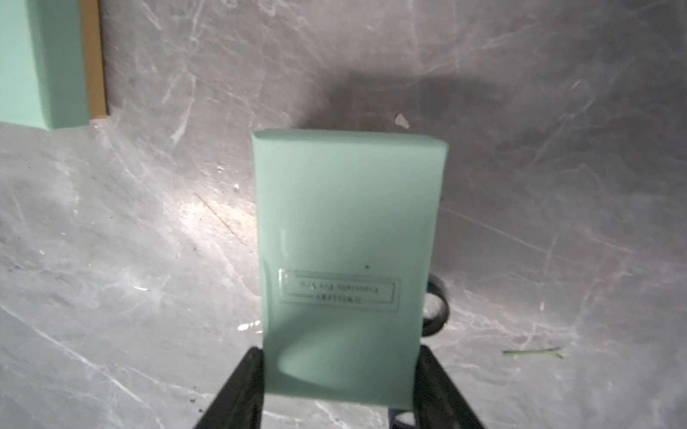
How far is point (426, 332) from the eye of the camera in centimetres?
13.6

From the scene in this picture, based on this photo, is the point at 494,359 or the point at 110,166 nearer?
the point at 110,166

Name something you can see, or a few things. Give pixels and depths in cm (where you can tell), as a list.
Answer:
- mint-green box (346, 214)
- small framed label (339, 293): 8.5 cm

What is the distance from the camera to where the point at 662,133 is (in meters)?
0.11

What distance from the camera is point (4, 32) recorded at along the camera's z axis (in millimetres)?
77

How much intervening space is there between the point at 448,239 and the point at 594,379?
9.8 cm

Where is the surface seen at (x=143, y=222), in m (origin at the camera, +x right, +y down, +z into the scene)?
(-0.090, 0.003, 0.126)

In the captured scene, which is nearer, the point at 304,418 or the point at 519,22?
the point at 519,22

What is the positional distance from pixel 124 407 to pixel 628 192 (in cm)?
26.0

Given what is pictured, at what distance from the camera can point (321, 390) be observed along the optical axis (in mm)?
95

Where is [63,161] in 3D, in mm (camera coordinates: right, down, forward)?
(-121, -22, 118)

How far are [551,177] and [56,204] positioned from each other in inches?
8.29

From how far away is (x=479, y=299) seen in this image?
0.442 feet

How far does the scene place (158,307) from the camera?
0.14 meters

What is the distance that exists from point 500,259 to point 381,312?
0.07 meters

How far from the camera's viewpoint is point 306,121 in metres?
0.11

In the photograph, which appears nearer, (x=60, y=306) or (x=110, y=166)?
(x=110, y=166)

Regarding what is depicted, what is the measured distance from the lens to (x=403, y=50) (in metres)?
0.10
